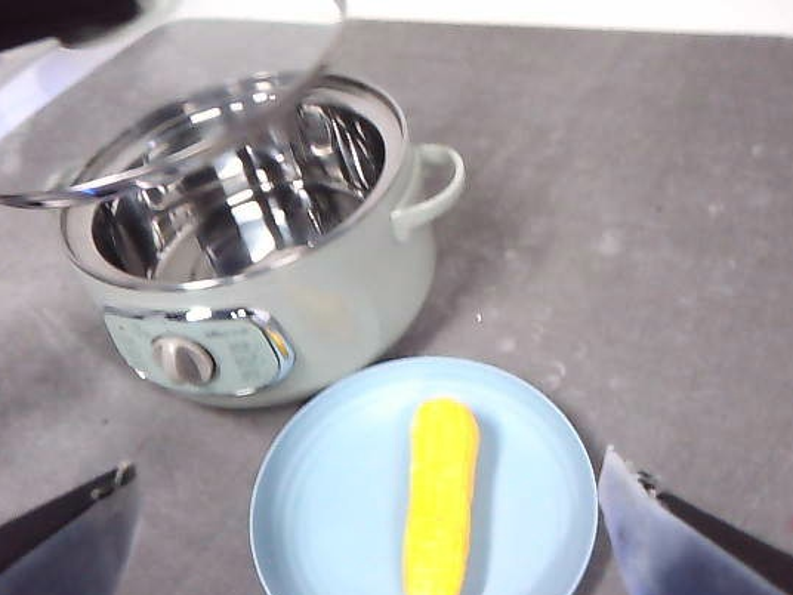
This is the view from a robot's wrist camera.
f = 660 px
Best lateral move for the gripper to clear the light-blue plate at (330, 492): right.
For the yellow corn at (446, 437) to end up where the light-blue plate at (330, 492) is, the camera-frame move is 6.9 cm left, 3.8 cm down and 2.9 cm forward.
